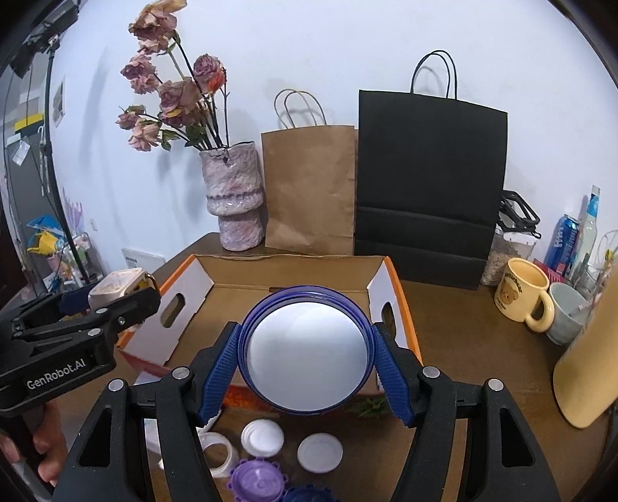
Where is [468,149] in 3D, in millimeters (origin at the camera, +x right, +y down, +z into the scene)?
(244, -158, 283)

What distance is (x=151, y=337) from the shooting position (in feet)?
0.81

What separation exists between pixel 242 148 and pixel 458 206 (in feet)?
1.34

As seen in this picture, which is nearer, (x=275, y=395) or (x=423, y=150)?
(x=275, y=395)

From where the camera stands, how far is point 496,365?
221 mm

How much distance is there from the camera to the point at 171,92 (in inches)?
11.21

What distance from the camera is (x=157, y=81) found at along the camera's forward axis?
1.171 feet

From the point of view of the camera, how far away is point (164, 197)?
0.69 metres

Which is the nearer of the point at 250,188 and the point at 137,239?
the point at 250,188

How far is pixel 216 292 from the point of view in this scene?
0.40 meters

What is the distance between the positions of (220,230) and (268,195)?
0.14 metres

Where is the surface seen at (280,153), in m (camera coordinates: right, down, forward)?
(-0.057, -0.200, 0.459)

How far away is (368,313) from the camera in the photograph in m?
0.34

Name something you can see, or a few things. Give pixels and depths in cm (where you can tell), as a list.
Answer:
- brown wooden desk [465,349]: 25.8 cm
- purple scalloped cap [257,481]
- round blue-rimmed mirror [308,351]

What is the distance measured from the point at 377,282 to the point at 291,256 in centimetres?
13.9

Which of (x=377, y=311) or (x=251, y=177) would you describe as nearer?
(x=377, y=311)

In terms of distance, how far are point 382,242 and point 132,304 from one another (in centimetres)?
37.6

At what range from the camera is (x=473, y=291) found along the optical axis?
1.193 feet
